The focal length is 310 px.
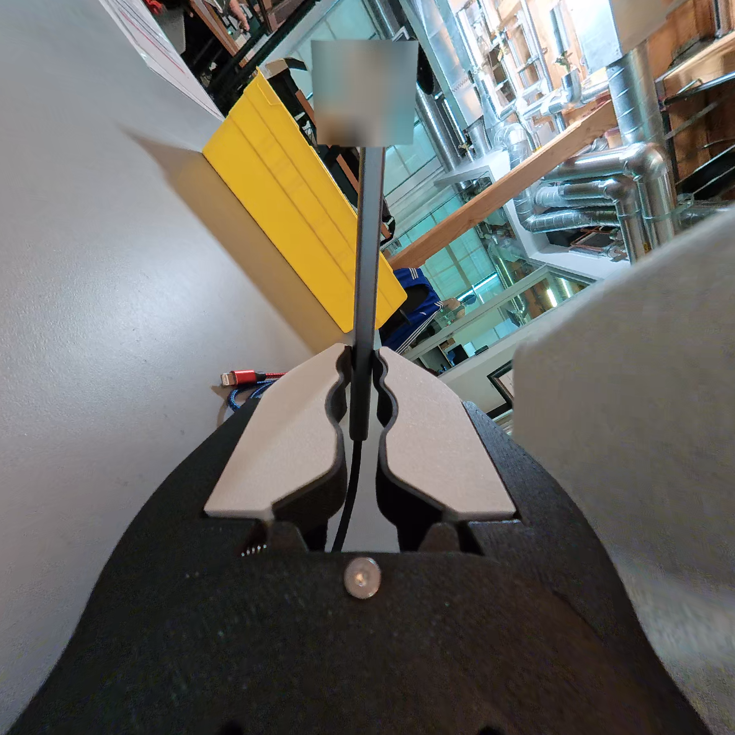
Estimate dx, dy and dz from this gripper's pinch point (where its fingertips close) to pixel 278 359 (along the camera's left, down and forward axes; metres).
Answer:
(0.066, 0.003, 0.089)

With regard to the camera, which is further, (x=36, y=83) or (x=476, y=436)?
(x=36, y=83)

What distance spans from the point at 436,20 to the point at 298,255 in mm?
5539

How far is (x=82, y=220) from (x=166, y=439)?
115 mm

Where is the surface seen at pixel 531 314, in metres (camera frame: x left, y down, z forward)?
(-2.614, -0.845, 4.914)

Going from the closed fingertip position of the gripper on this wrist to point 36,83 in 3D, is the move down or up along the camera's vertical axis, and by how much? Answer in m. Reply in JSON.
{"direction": "up", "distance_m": 0.150}

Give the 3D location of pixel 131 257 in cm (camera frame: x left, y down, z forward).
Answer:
(12.3, -5.8, 16.1)

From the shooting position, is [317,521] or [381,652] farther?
[317,521]

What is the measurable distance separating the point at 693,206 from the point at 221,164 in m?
3.127

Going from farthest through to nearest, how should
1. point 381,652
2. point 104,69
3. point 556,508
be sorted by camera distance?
point 104,69
point 556,508
point 381,652

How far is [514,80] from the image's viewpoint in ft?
11.365

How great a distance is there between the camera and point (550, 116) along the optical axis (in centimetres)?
327.2

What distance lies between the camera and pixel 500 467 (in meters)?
0.073

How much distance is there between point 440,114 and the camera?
16.045 ft

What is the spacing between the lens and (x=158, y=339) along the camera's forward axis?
0.475ft

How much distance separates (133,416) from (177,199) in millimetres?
203

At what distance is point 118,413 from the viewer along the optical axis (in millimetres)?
111

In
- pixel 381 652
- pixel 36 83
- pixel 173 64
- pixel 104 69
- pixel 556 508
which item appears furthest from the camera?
pixel 173 64

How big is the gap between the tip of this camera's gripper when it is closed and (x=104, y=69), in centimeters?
33.9

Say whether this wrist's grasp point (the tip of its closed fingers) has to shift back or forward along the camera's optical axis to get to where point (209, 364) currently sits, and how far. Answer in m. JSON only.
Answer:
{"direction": "forward", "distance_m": 0.021}

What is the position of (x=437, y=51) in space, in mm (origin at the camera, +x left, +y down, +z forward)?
(-909, -4107, 4012)

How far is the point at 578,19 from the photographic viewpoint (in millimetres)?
1956

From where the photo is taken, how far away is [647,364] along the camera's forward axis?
103mm

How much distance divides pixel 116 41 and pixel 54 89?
22.0cm

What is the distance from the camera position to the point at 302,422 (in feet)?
0.282

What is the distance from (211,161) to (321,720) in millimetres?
448

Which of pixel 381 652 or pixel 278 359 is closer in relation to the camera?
pixel 381 652
